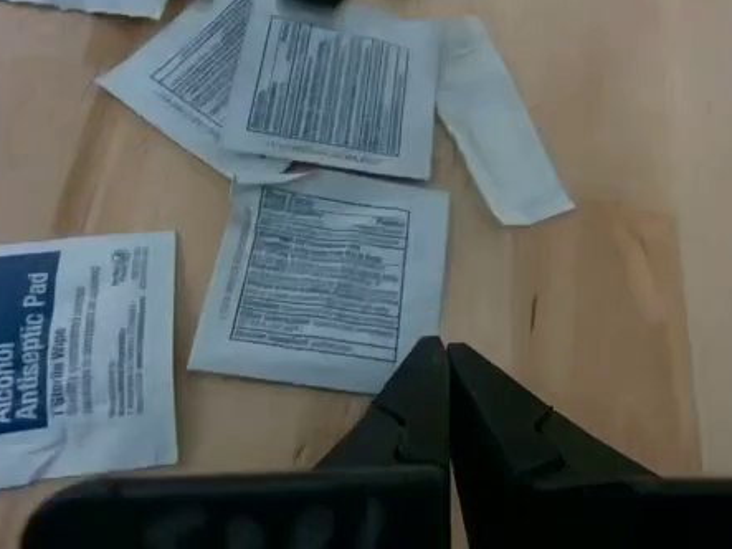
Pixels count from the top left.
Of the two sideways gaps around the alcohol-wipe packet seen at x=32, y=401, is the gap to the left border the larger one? no
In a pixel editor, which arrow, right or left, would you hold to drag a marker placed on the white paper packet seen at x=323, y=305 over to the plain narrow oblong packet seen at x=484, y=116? right
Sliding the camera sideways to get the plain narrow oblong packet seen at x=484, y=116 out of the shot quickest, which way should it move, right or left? left
